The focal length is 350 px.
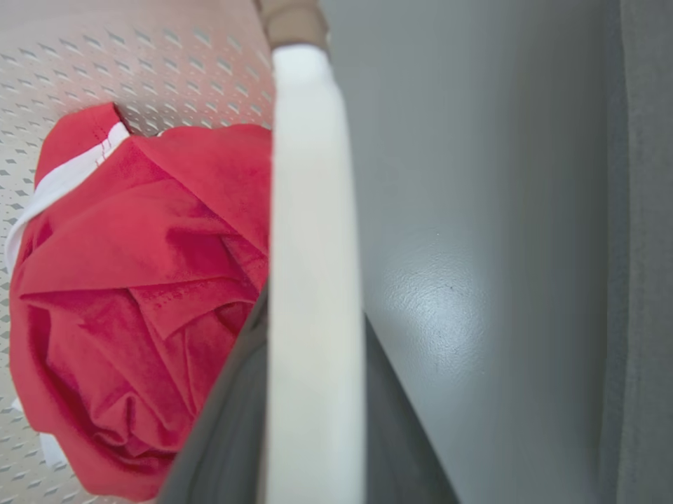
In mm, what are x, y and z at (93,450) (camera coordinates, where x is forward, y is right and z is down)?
(139, -108, 90)

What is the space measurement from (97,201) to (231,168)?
6.7cm

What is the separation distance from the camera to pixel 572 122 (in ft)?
0.986

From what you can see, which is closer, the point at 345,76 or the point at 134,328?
the point at 134,328

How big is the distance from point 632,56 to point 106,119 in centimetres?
28.0

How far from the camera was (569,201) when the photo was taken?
29.3 cm

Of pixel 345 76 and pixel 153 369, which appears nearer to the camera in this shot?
pixel 153 369

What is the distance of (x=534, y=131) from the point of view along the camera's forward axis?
30.5cm

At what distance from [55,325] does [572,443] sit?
0.346 metres

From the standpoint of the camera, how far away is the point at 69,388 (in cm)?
14.2

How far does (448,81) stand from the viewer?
323mm

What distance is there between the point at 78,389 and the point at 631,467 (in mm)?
252

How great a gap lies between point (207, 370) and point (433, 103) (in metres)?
0.295

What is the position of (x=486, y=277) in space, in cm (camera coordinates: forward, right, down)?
(29.6, 12.1, 2.1)

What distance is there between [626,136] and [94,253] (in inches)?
10.71

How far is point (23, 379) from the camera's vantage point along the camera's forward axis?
5.50 inches

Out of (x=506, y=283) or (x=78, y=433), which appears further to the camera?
(x=506, y=283)

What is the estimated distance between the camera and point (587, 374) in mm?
273

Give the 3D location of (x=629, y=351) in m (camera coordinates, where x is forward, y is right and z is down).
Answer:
(0.175, 0.138, 0.047)

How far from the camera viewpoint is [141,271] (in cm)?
13.4

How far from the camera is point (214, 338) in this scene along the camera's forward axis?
14.4cm
